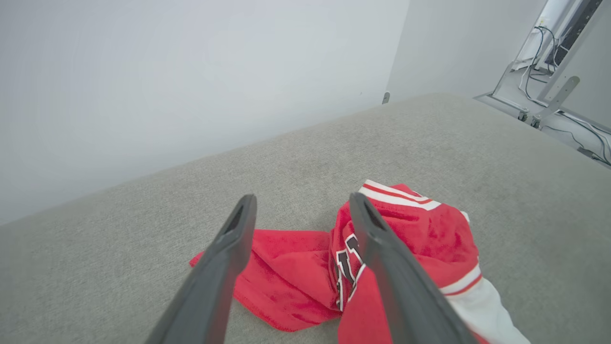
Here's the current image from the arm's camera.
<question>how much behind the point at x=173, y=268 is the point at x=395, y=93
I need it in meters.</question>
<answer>About 0.629 m</answer>
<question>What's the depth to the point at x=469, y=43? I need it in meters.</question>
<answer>About 0.961 m</answer>
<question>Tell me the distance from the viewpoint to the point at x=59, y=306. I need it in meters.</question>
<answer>About 0.208 m</answer>
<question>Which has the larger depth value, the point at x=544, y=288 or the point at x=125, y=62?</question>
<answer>The point at x=125, y=62</answer>
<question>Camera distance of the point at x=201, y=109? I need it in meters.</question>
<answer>About 0.447 m</answer>
